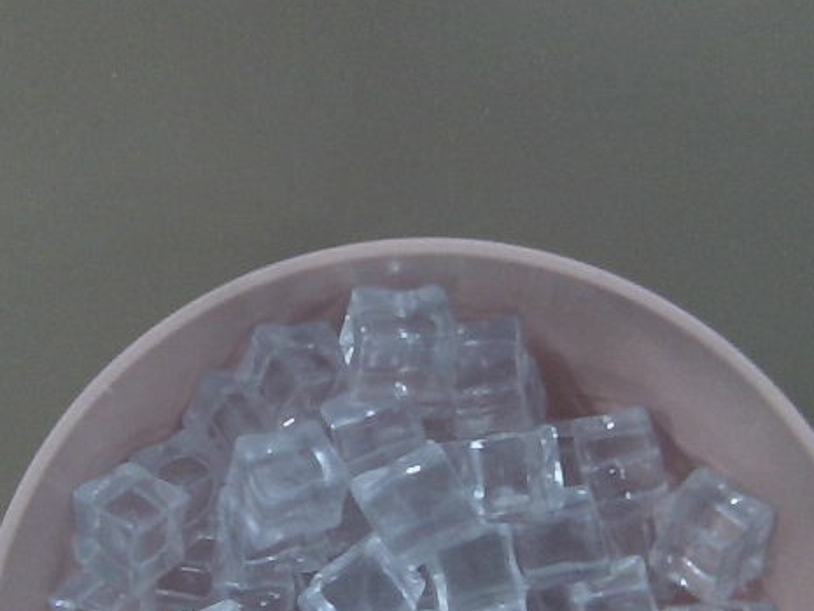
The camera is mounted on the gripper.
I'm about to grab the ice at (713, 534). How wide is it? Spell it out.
three centimetres

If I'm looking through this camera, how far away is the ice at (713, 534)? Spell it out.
twenty-one centimetres

